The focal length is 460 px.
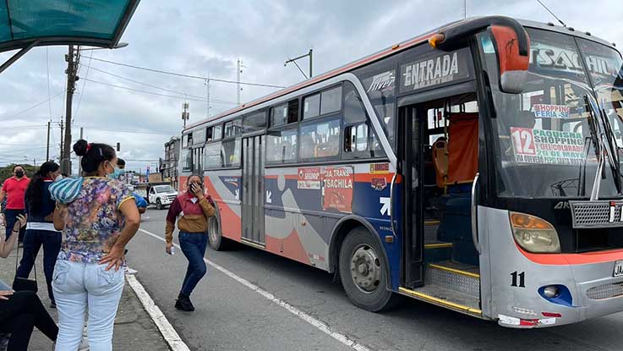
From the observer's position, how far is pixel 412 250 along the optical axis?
5.21 metres

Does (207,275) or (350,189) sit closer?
(350,189)

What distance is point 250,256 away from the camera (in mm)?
10094

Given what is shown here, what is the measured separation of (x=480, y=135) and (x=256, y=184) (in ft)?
17.4

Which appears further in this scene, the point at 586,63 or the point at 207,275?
the point at 207,275

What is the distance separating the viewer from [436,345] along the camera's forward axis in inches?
187

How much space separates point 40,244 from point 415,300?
4.85 meters

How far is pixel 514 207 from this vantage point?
13.0 ft

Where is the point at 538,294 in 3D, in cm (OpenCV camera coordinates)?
(189, 99, 386)

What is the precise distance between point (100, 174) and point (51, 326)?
4.96 ft

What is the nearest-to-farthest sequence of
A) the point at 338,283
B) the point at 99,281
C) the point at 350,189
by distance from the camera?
the point at 99,281, the point at 350,189, the point at 338,283

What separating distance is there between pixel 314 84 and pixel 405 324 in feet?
12.0

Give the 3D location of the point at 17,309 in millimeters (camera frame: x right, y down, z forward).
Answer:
(-2295, 1048, 3623)

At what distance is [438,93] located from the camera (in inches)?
185

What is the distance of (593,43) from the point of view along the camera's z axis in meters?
4.80

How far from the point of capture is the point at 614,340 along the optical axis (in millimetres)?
4797

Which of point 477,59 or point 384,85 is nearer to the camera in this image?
point 477,59

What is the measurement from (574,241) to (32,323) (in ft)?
14.9

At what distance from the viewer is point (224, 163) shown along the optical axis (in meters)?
10.4

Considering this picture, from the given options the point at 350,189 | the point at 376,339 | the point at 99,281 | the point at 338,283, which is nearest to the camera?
the point at 99,281

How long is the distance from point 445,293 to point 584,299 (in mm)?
1340

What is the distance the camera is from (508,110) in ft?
13.8

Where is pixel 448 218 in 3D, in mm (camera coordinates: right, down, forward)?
(1715, 540, 5816)
